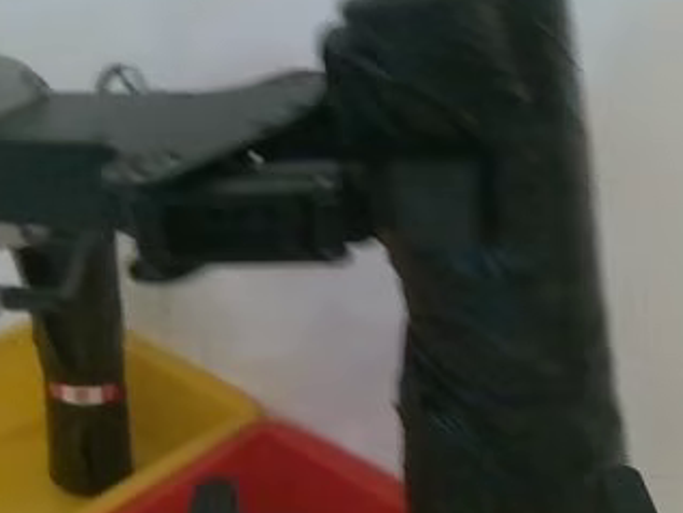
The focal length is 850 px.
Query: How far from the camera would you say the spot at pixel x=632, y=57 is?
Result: Looks like 292 mm.
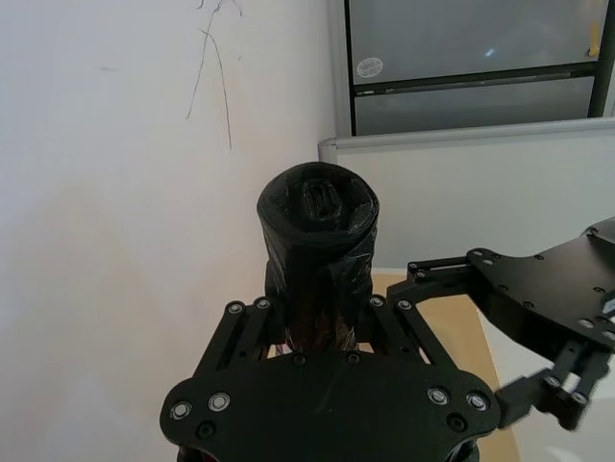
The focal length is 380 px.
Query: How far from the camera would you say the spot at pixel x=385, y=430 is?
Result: Looks like 96 mm.
